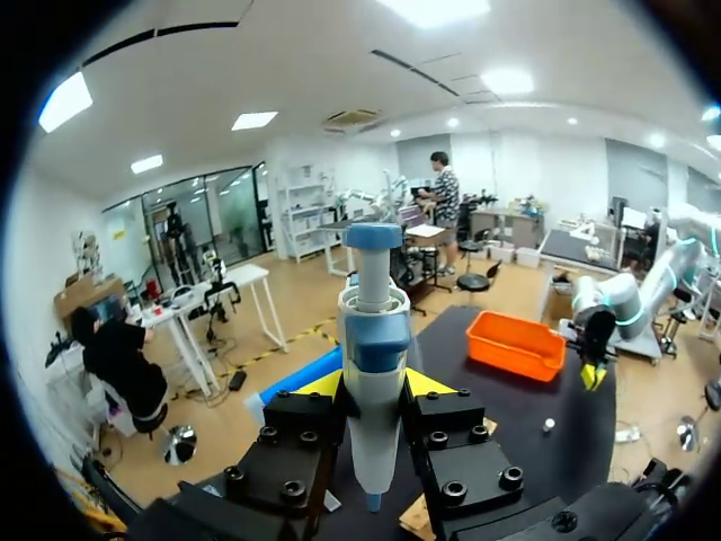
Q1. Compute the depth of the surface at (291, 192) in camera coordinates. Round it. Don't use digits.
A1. Four hundred twenty-seven centimetres.

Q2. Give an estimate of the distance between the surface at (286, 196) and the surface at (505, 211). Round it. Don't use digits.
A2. Four hundred centimetres.

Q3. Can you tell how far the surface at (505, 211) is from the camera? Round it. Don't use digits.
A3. Three hundred sixty-five centimetres.

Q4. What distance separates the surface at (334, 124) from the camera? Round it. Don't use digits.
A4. Three hundred seventy-three centimetres.

